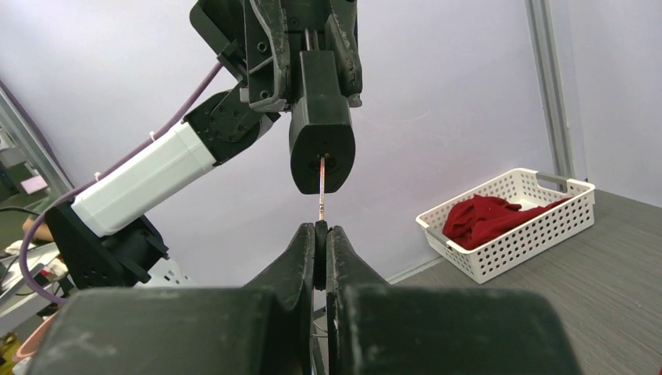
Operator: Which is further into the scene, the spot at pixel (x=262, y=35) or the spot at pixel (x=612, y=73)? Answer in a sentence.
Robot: Between the spot at pixel (x=262, y=35) and the spot at pixel (x=612, y=73), the one lying at greater depth is the spot at pixel (x=612, y=73).
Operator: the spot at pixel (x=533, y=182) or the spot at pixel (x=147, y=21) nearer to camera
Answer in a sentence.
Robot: Looking at the spot at pixel (x=533, y=182) and the spot at pixel (x=147, y=21), what sits nearer the lens is the spot at pixel (x=147, y=21).
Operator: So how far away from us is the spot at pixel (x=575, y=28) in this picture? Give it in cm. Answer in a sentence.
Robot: The spot at pixel (x=575, y=28) sits 67 cm from the camera.
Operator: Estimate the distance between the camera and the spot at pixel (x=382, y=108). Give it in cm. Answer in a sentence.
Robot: From the viewpoint of this photo, the spot at pixel (x=382, y=108) is 72 cm away.
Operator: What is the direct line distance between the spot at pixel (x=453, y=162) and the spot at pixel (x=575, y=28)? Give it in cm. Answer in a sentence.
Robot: As the crow flies, the spot at pixel (x=453, y=162) to the spot at pixel (x=575, y=28) is 35 cm.
